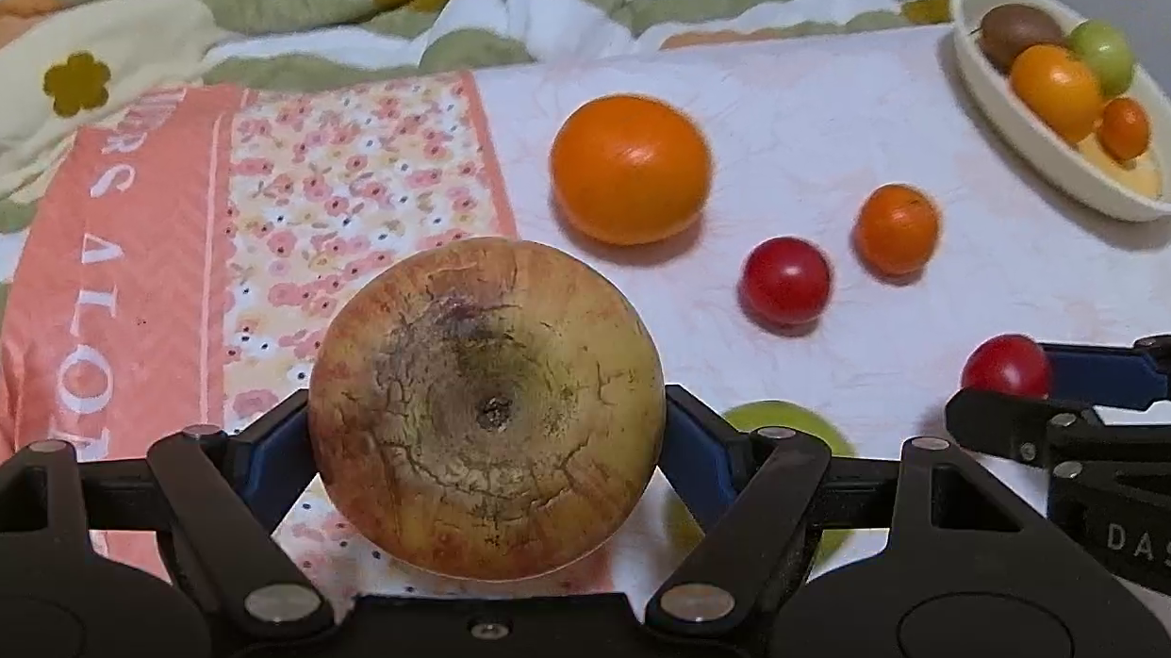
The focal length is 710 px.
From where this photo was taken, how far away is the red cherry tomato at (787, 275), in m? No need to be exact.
Around 0.22 metres

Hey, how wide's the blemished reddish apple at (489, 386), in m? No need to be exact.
Around 0.06 metres

